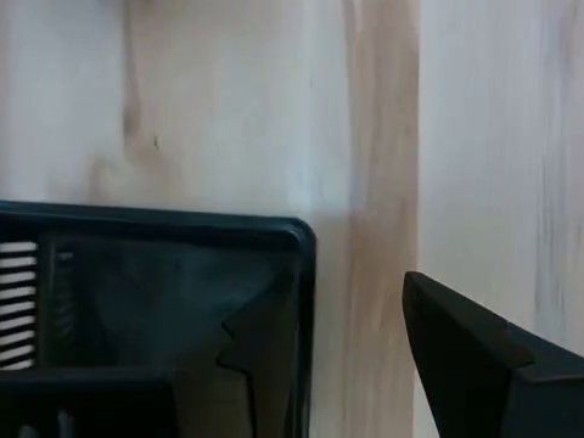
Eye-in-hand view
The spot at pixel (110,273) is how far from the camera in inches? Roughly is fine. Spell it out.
Seven inches

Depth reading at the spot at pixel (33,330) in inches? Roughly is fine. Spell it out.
Eight inches

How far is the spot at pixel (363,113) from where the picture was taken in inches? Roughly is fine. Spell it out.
Six inches

